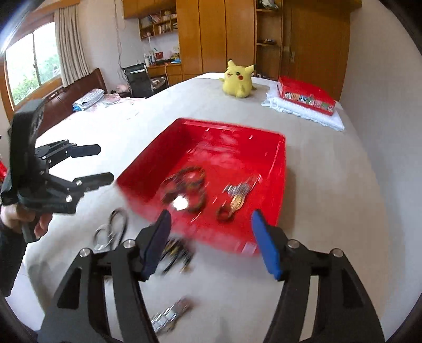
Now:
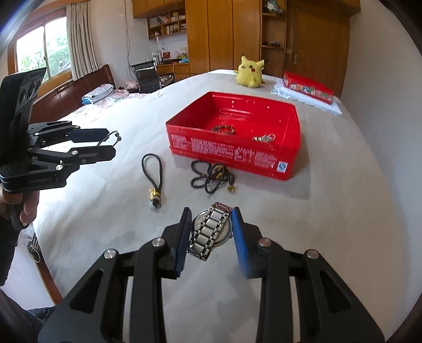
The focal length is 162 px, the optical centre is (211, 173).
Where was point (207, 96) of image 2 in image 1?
[177, 124]
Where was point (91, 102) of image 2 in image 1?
[82, 109]
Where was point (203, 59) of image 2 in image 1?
[196, 59]
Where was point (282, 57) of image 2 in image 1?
[279, 55]
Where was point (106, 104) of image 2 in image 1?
[96, 110]
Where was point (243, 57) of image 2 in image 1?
[230, 62]
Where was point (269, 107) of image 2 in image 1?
[252, 137]
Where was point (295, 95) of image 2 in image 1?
[290, 107]
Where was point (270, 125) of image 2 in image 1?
[254, 160]
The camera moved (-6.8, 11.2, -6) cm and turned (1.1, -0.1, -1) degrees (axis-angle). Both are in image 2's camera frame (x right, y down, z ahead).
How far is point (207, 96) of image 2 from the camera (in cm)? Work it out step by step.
Same point in image 1: (177, 124)
Lens distortion: too large to triangulate
Depth by eye ≈ 43.0 cm
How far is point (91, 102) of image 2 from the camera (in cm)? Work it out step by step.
Same point in image 1: (82, 109)
Lens distortion: too large to triangulate
Depth by eye ≈ 159.1 cm
